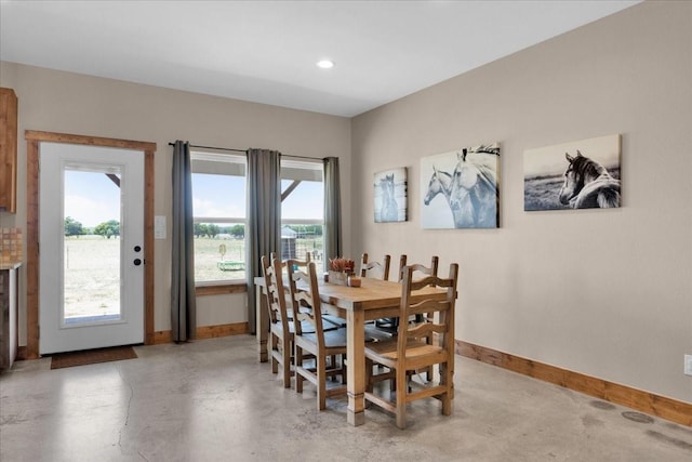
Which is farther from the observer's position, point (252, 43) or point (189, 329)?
point (189, 329)

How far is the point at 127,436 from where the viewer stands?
2.57 metres

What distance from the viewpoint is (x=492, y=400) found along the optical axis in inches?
123

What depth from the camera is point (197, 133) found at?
4941mm

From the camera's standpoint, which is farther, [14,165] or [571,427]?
[14,165]

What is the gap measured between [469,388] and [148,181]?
381 centimetres

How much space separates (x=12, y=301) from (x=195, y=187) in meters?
2.04

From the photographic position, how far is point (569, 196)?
3332 mm

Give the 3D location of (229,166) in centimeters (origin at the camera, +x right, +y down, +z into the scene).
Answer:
(-142, -79, 524)

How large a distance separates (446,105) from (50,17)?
3514 mm

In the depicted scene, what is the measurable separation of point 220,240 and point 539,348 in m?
3.61

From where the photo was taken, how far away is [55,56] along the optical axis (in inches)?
154

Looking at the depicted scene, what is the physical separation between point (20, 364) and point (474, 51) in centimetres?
500

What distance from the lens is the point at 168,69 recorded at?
4.21m

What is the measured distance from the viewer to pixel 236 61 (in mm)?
3992

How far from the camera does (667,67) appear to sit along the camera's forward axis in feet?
9.27

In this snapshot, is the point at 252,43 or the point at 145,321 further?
the point at 145,321

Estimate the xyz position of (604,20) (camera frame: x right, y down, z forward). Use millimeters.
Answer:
(1903, -1549, 3150)

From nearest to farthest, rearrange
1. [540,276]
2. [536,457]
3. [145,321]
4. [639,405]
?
1. [536,457]
2. [639,405]
3. [540,276]
4. [145,321]

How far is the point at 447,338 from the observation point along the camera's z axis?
2865mm

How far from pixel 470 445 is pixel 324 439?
2.78 feet

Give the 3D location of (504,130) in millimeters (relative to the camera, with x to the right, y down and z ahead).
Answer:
(1437, -912, 3889)

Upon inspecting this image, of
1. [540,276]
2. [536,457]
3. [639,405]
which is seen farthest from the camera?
[540,276]
